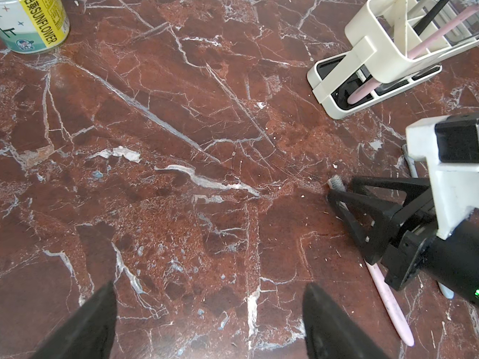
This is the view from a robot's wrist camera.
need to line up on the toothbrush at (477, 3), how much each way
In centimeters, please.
Jog 19.7 cm to the right and 10.4 cm up.
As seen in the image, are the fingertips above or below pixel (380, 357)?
The fingertips appear above pixel (380, 357) in the image.
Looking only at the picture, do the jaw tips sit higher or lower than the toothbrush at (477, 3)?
The jaw tips are lower in the picture.
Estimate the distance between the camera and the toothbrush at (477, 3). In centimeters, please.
Approximately 17.6 cm.
